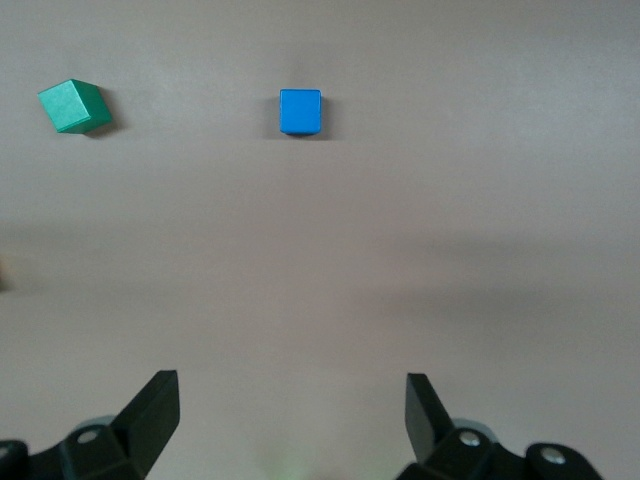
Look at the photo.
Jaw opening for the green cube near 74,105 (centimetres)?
About 6.5 cm across.
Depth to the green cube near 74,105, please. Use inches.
The green cube near 74,105 sits about 18.3 in away.
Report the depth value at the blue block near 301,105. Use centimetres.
About 45.9 cm.
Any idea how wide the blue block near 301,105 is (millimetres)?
Roughly 48 mm.
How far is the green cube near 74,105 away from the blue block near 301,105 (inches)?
Just about 10.8 in.
